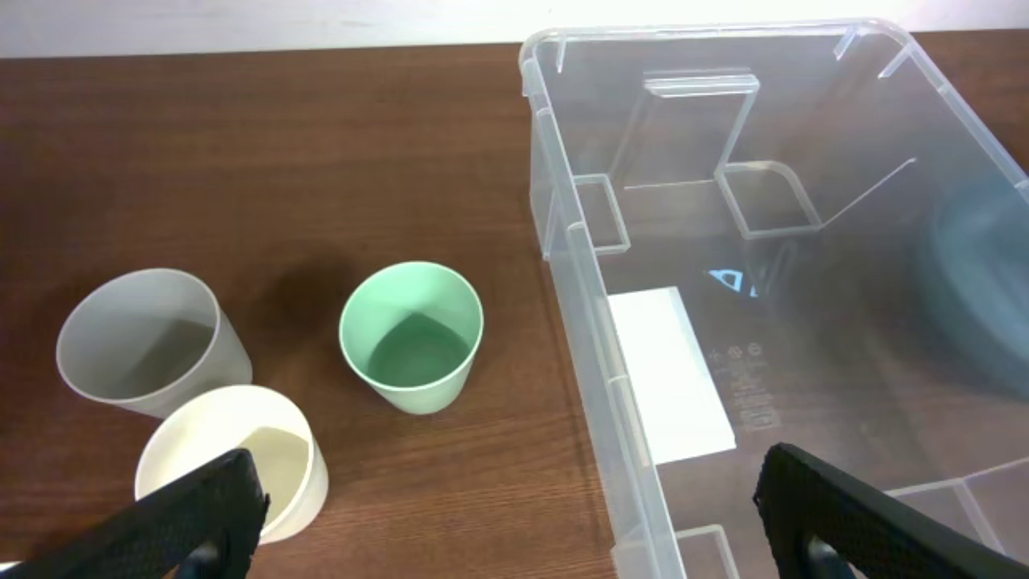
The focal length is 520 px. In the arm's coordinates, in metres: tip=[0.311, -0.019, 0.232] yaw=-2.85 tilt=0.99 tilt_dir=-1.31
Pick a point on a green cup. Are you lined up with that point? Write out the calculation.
Green cup: at (412, 311)
Where the gripper would land, going straight down: (486, 558)
Gap right in the image ≈ -0.054 m
Gap up in the image ≈ 0.139 m
Image right, in the arm's axes = (cos(yaw), sin(yaw)) = (cos(-2.85), sin(-2.85)) = (-0.958, -0.287)
Image up, in the arm's axes = (-sin(yaw), cos(yaw)) = (0.287, -0.958)
Move = gap right * image right + gap up * image up = -0.054 * (-0.958, -0.287) + 0.139 * (0.287, -0.958) = (0.092, -0.118) m
Goal = tip + move = (0.311, -0.019) + (0.092, -0.118) = (0.403, -0.137) m
Length of the move = sqrt(0.092^2 + (-0.118)^2) = 0.150 m
Lined up (within 0.02 m)? 0.150 >= 0.02, so no
